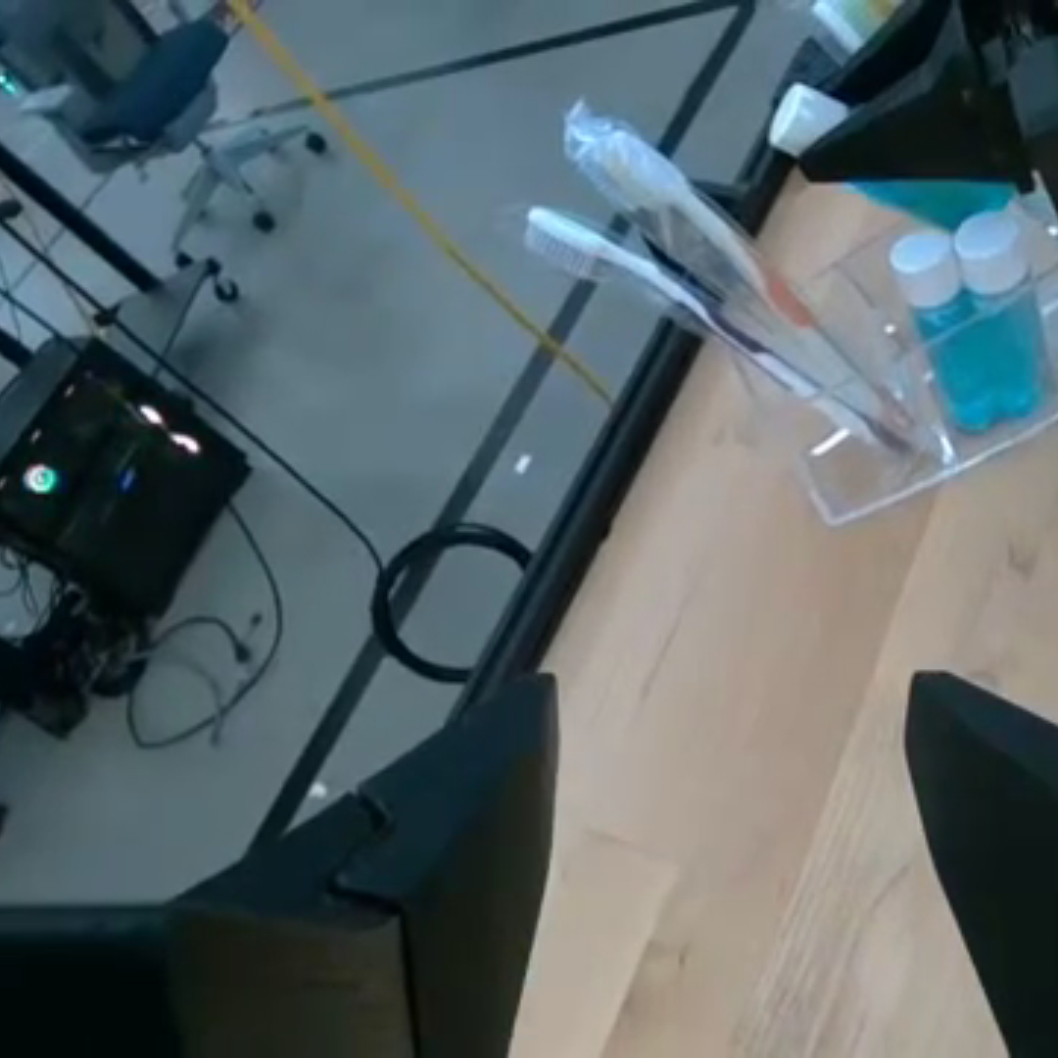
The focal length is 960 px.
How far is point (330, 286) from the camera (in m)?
2.829
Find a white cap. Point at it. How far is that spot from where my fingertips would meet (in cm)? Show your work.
Where the fingertips would meet: at (727, 704), depth ≈ 11.0 cm
White cap: at (994, 263), depth ≈ 33.8 cm
Forward = object depth - fingertip depth = 33.8 - 11.0 = 22.8 cm
Right of the fingertips ≈ 11.7 cm
Down from the fingertips ≈ -11.7 cm
Distance = √(forward² + right² + down²) = √(22.8² + 11.7² + (-11.7)²) = 28.2 cm
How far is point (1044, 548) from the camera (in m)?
0.366
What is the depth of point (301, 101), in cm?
389.9
